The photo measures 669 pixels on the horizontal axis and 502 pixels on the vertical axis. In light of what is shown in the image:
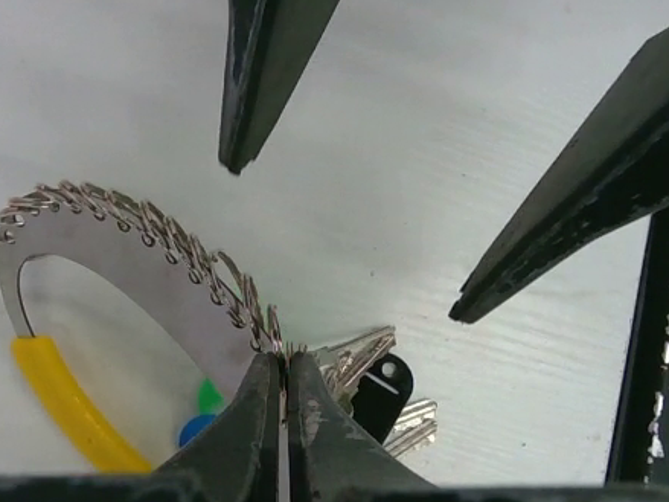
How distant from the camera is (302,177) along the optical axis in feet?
0.763

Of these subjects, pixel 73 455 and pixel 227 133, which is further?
pixel 73 455

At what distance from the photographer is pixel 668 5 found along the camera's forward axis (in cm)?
28.0

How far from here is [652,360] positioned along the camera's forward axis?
0.238 metres

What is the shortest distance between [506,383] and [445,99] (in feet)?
0.380

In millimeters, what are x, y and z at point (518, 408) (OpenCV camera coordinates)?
(69, 59, 225)

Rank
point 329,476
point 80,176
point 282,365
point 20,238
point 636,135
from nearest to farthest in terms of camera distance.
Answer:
point 329,476
point 636,135
point 282,365
point 20,238
point 80,176

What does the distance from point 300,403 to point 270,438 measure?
0.016m

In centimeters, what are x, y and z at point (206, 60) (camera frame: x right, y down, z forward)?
(-5.1, -7.5, 23.8)

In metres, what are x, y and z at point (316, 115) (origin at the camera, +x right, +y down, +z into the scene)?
(-0.008, -0.053, 0.240)

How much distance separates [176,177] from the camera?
22.5cm

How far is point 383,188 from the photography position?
9.33 inches

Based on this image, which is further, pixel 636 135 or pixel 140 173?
pixel 140 173

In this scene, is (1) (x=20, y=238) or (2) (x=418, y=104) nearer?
(1) (x=20, y=238)

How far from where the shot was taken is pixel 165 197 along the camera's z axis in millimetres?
222

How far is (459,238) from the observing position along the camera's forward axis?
23.7 centimetres

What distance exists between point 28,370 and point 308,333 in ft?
0.325

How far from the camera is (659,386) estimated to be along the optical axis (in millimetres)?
235

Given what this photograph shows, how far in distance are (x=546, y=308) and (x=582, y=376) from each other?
0.095ft

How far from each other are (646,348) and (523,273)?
15.1 centimetres

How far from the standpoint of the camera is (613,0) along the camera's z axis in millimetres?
275

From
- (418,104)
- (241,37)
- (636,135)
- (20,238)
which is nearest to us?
(636,135)
